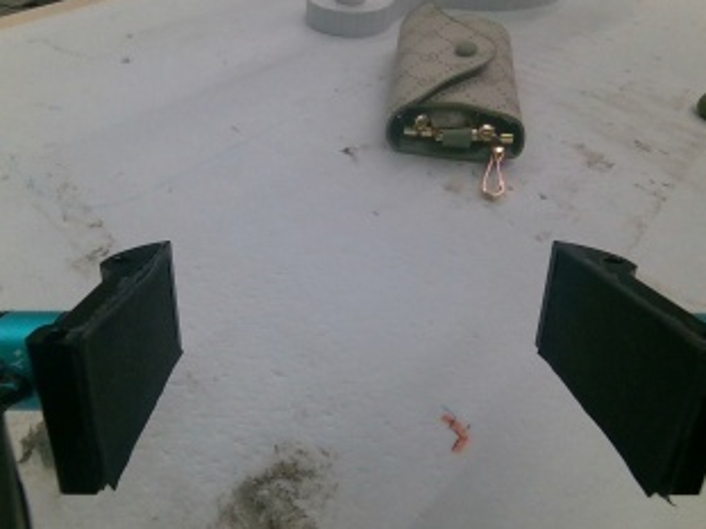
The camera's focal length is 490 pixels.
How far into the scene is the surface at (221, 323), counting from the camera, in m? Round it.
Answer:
Estimated at 0.16 meters.
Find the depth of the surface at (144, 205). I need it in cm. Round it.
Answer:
20 centimeters.
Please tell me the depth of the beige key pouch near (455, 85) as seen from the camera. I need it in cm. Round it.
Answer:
Its depth is about 23 centimeters.
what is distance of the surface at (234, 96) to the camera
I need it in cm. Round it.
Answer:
26 centimeters from the camera.
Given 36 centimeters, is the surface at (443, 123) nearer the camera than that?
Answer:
yes
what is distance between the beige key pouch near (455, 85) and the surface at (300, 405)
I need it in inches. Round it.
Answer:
Close to 6 inches.
